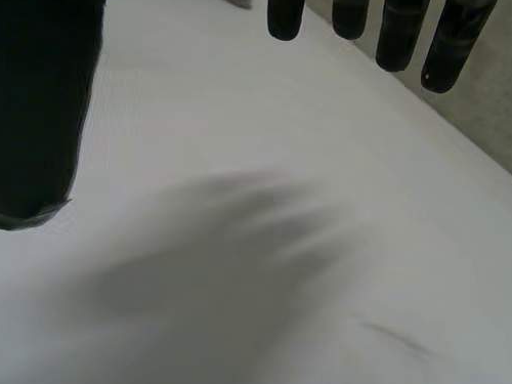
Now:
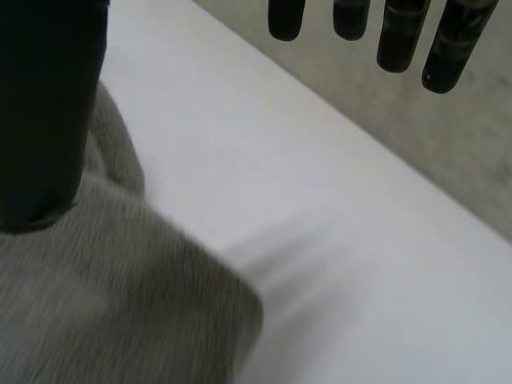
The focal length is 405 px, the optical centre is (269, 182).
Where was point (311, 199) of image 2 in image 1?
[395, 141]
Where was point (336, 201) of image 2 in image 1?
[414, 148]
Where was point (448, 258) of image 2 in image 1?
out of view
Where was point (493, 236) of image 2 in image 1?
out of view
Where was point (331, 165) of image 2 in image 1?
[404, 121]
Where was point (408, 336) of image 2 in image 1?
[494, 257]
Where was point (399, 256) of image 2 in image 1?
[475, 200]
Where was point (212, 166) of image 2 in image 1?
[310, 97]
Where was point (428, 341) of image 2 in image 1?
out of view
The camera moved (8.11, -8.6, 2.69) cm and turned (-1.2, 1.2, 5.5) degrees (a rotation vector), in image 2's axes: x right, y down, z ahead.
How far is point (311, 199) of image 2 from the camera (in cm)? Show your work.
In image 1: (395, 141)
Lens distortion: small
Without the rotation = (395, 141) rotated by (1.2, -1.2, -5.5) degrees = (381, 121)
Shift in y = 121 - 199 = -78 px
Pixels from centre = 121 - 182 = -61 px
Depth = (focal length × move down - pixels from centre × move ahead) / shift = (405 × (-8.6) - (-61) × 2.69) / (-78) = (-3483 - (-164.09)) / (-78) = -3318.91 / (-78) = 42.6 cm
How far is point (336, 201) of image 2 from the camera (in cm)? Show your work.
In image 1: (414, 148)
Lens distortion: small
Without the rotation = (414, 148) rotated by (1.2, -1.2, -5.5) degrees = (401, 126)
Shift in y = 126 - 201 = -75 px
Pixels from centre = 126 - 182 = -56 px
Depth = (focal length × move down - pixels from centre × move ahead) / shift = (405 × (-8.6) - (-56) × 2.69) / (-75) = (-3483 - (-150.64)) / (-75) = -3332.36 / (-75) = 44.4 cm
